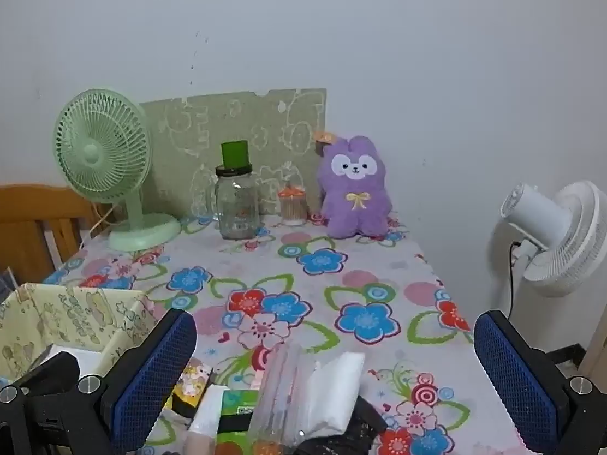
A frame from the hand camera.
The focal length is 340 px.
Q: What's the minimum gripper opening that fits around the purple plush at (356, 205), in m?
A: About 0.12 meters across.
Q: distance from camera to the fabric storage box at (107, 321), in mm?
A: Roughly 288 millimeters from the viewpoint.
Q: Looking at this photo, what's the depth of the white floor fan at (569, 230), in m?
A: 0.61 meters from the camera.
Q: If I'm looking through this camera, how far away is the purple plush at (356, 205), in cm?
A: I'd estimate 63 centimeters.
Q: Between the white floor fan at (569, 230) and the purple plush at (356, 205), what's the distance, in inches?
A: Just about 19 inches.
